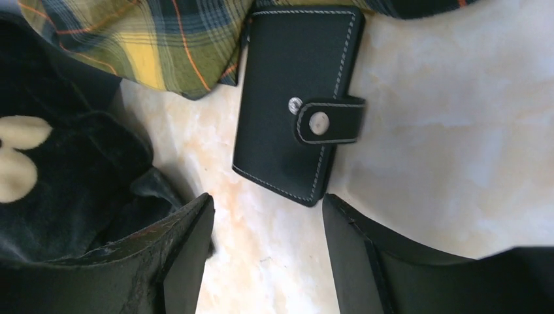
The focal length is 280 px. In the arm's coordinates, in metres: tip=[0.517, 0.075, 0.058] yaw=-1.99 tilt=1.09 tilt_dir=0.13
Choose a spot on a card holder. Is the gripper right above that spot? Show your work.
Card holder: pixel (300, 116)
Where the gripper would land: (292, 194)
Gap right in the picture ≈ 0.032 m
Gap up in the picture ≈ 0.038 m
Picture right, in the arm's axes = (cos(yaw), sin(yaw)) = (cos(-1.99), sin(-1.99)) = (-0.407, -0.913)
Picture up, in the arm's axes = (-sin(yaw), cos(yaw)) = (0.913, -0.407)
Move = gap right × picture right + gap up × picture up = 0.032 × (-0.407, -0.913) + 0.038 × (0.913, -0.407) = (0.022, -0.045) m
New position = tip + move = (0.517, 0.075) + (0.022, -0.045) = (0.539, 0.030) m
Length of the move = √(0.022² + (-0.045)²) = 0.050 m
Lined up (within 0.02 m)? 0.050 ≥ 0.02, so no
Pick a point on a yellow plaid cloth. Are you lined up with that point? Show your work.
Yellow plaid cloth: pixel (162, 42)
Where the gripper would land: (292, 194)
Gap right in the picture ≈ -0.097 m
Gap up in the picture ≈ 0.104 m
Picture right, in the arm's axes = (cos(yaw), sin(yaw)) = (cos(-1.99), sin(-1.99)) = (-0.407, -0.913)
Picture up, in the arm's axes = (-sin(yaw), cos(yaw)) = (0.913, -0.407)
Move = gap right × picture right + gap up × picture up = -0.097 × (-0.407, -0.913) + 0.104 × (0.913, -0.407) = (0.134, 0.046) m
New position = tip + move = (0.517, 0.075) + (0.134, 0.046) = (0.651, 0.121) m
Length of the move = √(0.134² + 0.046²) = 0.142 m
Lined up (within 0.02 m)? 0.142 ≥ 0.02, so no
